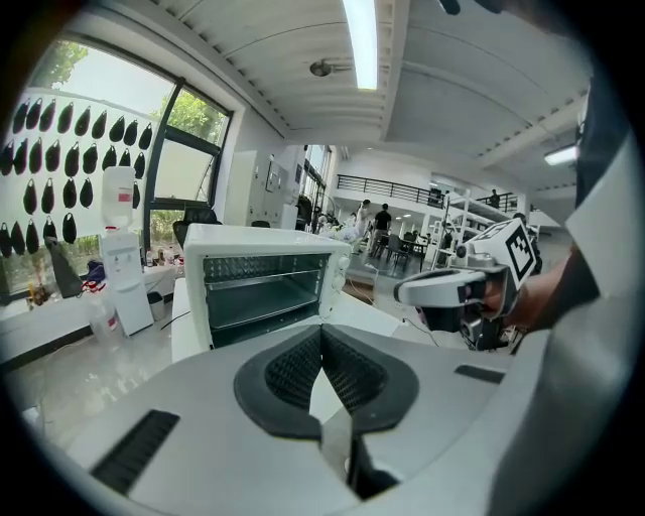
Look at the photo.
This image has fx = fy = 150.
1. Relative to the camera, is the point at (288,149) nearer than the point at (397,167)? Yes or no?
Yes.
2. Is the point at (352,131) nearer the camera than the point at (344,238), or is it the reverse?
point at (344,238)
3. Tell me how far into the scene the point at (341,135) sits, measured from the camera. [meters] Digits only.
2.38
4. Less than 9 metres between the lens and the point at (400,203)? Yes or no?
Yes.
5. Need depth of the point at (377,126) from the camera. [meters] Digits only.
2.08
